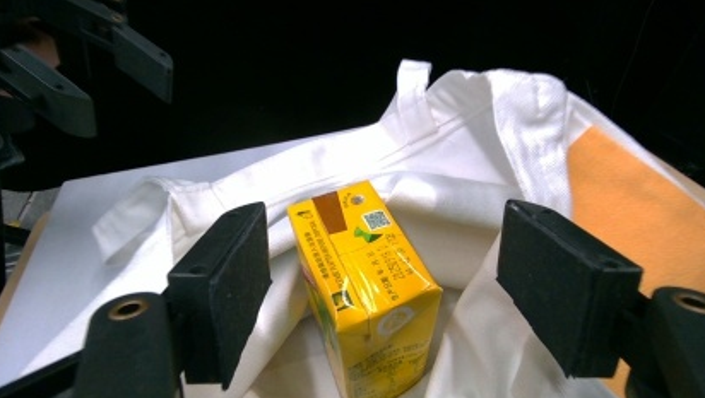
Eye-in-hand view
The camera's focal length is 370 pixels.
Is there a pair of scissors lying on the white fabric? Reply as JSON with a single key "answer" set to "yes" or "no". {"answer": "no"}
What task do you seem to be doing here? Packing or unpacking a cloth bag
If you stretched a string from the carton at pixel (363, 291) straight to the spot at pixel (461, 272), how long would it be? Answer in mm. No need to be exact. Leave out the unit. 96
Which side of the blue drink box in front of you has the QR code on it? The box is yellow, not blue, and its QR code is on the top.
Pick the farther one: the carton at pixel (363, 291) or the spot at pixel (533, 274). carton at pixel (363, 291)
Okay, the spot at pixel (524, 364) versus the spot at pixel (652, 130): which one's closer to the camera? spot at pixel (524, 364)
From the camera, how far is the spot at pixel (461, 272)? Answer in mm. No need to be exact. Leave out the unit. 207
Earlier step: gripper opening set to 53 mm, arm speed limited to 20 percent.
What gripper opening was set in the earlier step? 53 mm
